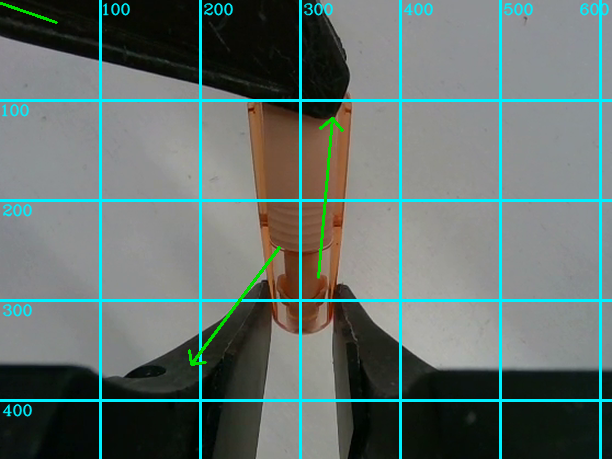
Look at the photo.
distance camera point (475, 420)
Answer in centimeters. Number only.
3.1
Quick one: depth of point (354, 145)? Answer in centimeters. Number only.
35.6
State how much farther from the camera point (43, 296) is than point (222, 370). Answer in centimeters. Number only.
23.0
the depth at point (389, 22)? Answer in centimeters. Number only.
39.6
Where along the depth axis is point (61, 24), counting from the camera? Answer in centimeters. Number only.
8.5
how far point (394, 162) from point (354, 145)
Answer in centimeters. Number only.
3.5
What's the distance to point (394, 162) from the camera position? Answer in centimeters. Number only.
35.3
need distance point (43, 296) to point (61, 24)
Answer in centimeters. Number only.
27.6
